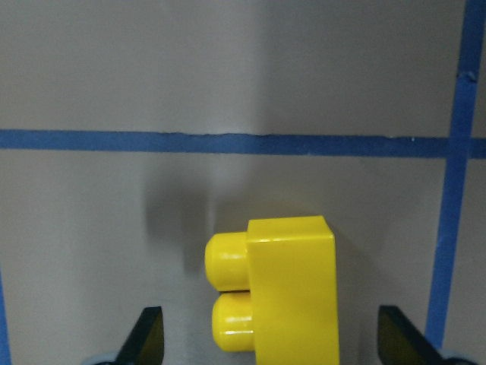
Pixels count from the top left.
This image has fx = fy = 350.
my fingertips and the yellow block at (281, 260): how far apart, in cm? -> About 2.7 cm.
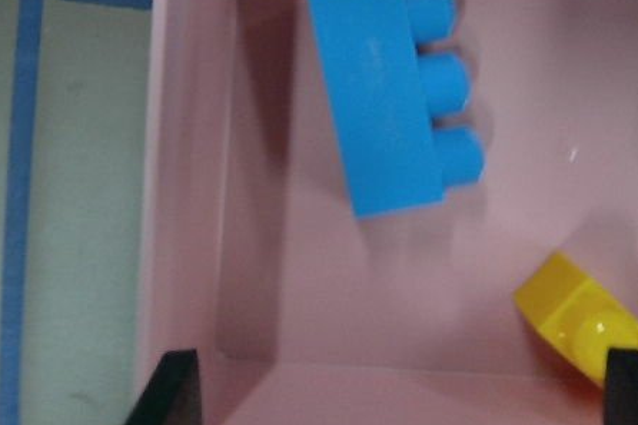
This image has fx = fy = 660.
my fingertips and the yellow block: how far apart, in cm? -> About 13.5 cm.
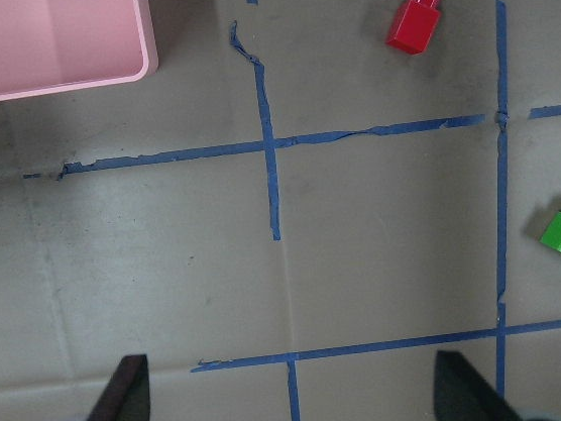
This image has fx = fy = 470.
my fingertips and the red block: how far apart, in cm? -> About 36.7 cm.
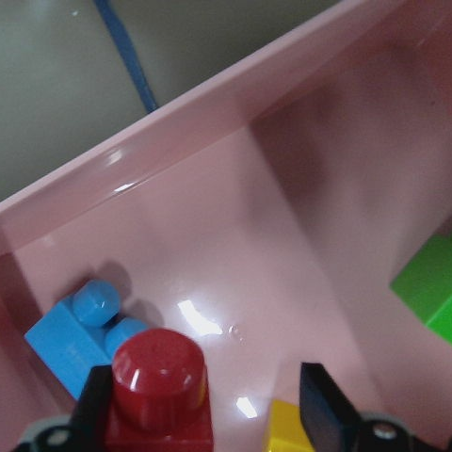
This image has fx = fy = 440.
my fingertips and the red block at (159, 411): how far apart, in cm? -> About 3.6 cm.
